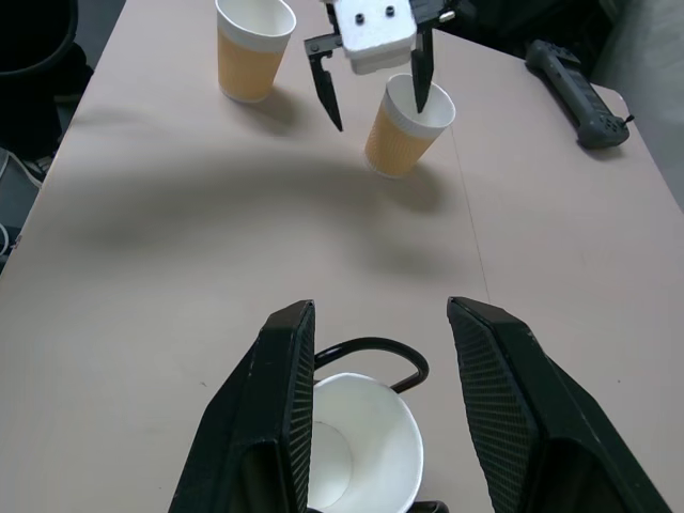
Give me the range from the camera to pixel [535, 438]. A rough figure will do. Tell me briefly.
Estimated at 0.06 meters.
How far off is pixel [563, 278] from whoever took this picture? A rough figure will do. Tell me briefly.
About 0.45 meters from the camera.
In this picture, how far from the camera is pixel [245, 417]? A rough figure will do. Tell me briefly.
Pixel [245, 417] sits about 0.06 meters away.
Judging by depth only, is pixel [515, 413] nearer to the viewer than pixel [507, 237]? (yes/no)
Yes
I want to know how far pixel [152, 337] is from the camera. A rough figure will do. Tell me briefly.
Its depth is about 0.29 meters.
